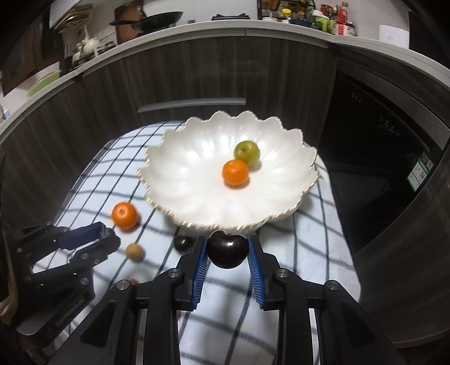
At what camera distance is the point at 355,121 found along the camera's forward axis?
0.449m

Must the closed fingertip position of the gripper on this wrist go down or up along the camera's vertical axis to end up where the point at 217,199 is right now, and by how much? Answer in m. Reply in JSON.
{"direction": "up", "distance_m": 0.027}

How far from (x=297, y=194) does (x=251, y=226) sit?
94mm

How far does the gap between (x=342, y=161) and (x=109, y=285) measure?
79.9 centimetres

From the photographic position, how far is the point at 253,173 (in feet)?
1.012

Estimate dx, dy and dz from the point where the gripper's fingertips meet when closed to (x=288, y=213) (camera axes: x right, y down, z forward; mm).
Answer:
(68, -14, 57)

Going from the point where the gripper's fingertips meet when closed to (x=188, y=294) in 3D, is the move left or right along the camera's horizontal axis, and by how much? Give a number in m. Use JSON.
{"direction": "left", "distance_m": 0.019}

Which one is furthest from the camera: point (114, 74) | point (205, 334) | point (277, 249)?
point (114, 74)

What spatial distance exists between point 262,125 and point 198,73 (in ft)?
1.769

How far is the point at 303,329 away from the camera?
43 millimetres

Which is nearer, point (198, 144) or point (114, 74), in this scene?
point (198, 144)

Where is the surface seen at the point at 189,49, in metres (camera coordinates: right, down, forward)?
(-0.166, -0.626, 0.541)

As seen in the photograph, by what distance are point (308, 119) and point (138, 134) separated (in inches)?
30.29

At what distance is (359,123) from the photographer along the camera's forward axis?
42.4 cm

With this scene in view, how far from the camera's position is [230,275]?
201 millimetres

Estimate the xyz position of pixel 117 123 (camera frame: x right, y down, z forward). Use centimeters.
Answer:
(-68.2, -43.2, 84.5)

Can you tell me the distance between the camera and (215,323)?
0.160 metres

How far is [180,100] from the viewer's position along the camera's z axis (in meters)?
0.746

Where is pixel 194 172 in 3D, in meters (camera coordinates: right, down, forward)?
(-0.062, -0.040, 0.323)

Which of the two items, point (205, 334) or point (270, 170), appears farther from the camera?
point (270, 170)

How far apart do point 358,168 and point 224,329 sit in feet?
1.982

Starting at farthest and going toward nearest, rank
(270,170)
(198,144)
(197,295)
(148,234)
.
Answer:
(198,144)
(270,170)
(148,234)
(197,295)

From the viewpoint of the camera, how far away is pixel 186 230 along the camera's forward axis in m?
0.250

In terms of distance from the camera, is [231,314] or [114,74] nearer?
[231,314]

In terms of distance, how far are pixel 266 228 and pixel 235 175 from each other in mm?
94

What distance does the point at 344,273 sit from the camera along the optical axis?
7.00 inches

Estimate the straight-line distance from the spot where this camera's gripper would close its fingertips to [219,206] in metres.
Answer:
0.137
